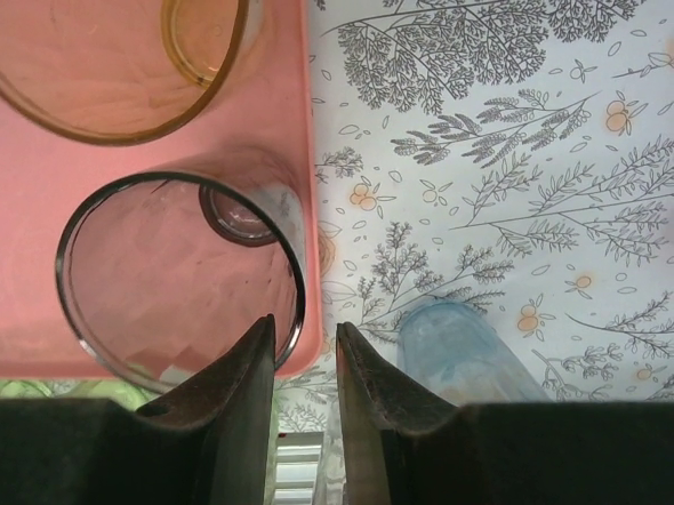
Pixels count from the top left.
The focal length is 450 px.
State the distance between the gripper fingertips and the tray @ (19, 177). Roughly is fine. roughly 236 millimetres
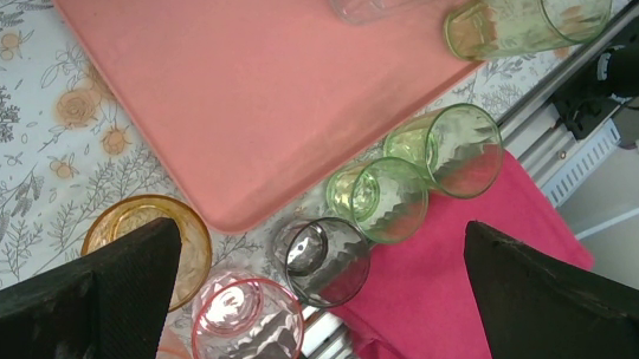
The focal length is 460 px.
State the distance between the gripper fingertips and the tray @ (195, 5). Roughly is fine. roughly 318 millimetres
